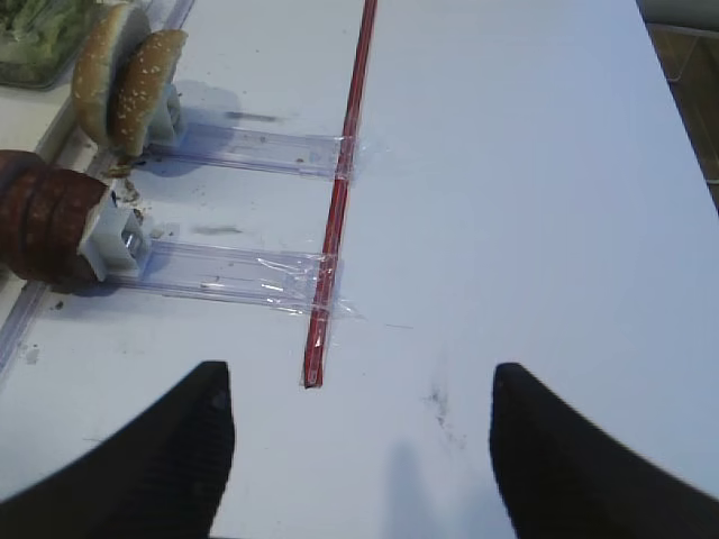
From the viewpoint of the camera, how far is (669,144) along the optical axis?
0.412 meters

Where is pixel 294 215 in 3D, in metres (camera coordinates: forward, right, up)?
(0.347, -0.043, 0.024)

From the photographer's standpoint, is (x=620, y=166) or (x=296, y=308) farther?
(x=620, y=166)

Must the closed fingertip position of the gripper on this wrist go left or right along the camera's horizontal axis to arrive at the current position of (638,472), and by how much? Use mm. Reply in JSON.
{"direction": "right", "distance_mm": 39}

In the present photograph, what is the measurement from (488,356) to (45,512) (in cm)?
25.8

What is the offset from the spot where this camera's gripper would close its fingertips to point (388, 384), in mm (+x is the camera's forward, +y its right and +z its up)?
(166, 13, -36)

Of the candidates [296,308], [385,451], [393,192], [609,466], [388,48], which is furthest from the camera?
[388,48]

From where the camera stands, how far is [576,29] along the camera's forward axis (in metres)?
0.493

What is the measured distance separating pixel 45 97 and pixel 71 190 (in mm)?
136

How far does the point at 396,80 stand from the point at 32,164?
0.265 metres

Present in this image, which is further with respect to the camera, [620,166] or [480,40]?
[480,40]

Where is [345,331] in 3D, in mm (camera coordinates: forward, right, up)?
(301, -9, -44)

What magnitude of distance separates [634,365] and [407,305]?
128 mm

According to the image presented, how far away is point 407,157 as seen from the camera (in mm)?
384

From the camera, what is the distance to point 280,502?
0.816 ft

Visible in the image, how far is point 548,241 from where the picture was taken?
0.350 meters

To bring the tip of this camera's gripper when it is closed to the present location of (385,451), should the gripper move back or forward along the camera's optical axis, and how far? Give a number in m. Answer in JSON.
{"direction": "forward", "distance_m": 0.147}

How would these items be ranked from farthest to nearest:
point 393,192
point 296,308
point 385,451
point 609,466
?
point 393,192 > point 296,308 > point 385,451 > point 609,466

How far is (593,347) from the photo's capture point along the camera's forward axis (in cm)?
30.9

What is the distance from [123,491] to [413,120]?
0.365 metres

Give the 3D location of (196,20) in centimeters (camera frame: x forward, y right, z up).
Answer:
(45.7, -13.8, 19.2)

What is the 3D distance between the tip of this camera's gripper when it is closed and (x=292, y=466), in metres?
0.157

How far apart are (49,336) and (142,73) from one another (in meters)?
0.153

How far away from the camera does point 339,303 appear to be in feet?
1.018

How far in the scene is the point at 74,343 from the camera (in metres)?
0.286

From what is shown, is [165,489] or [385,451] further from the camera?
[385,451]

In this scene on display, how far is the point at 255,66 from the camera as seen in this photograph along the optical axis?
43.1cm
